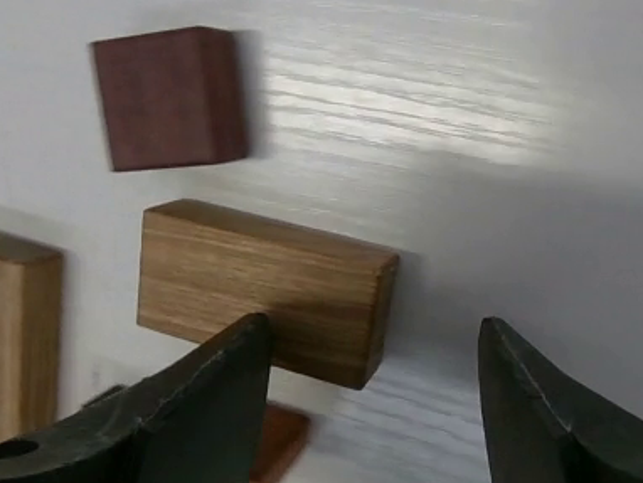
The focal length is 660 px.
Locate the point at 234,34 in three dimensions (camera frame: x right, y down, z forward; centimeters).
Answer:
(-2.0, -4.8, 15.7)

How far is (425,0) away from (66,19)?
9.1 centimetres

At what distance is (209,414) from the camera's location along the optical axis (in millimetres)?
106

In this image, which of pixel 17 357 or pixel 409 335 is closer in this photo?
pixel 409 335

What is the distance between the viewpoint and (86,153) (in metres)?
0.179

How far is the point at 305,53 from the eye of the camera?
15.1 centimetres

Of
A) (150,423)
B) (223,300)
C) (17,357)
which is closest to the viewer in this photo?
(150,423)

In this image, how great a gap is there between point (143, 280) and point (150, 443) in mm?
85

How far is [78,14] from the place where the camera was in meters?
0.171

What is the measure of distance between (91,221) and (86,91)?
0.110 feet

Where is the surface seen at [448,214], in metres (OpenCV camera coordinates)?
(0.029, -0.006, 0.147)

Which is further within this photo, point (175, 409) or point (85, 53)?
point (85, 53)

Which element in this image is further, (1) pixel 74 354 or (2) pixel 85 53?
(1) pixel 74 354

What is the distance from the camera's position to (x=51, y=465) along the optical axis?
0.225 ft

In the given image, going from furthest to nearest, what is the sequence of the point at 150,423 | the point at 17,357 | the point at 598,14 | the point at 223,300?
1. the point at 17,357
2. the point at 223,300
3. the point at 598,14
4. the point at 150,423

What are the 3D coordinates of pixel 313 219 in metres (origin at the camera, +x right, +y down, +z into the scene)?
(-0.001, -0.005, 0.159)

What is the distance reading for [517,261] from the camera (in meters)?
0.143

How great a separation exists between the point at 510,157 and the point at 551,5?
0.104ft

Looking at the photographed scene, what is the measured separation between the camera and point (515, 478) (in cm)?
10.0

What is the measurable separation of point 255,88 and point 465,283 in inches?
2.63

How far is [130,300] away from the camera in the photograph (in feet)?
0.603

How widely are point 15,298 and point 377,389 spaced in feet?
0.315

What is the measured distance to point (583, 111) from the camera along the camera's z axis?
13.2 centimetres
